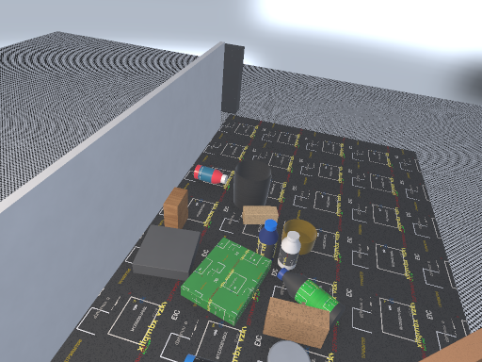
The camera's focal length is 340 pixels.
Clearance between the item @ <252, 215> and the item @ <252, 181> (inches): 0.6 inches
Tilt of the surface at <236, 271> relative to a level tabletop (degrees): 0 degrees
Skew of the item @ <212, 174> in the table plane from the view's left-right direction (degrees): 19 degrees
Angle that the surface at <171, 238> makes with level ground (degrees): 0 degrees
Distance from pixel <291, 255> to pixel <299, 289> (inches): 3.8 inches
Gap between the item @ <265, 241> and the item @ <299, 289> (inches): 2.0 inches
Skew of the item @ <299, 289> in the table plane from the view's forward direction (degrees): 48 degrees
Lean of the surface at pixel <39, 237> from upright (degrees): 0 degrees
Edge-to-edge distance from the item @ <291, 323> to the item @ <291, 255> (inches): 5.8 inches
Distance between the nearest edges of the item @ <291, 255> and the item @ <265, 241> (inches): 0.4 inches
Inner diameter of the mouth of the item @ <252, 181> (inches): 4.2 inches
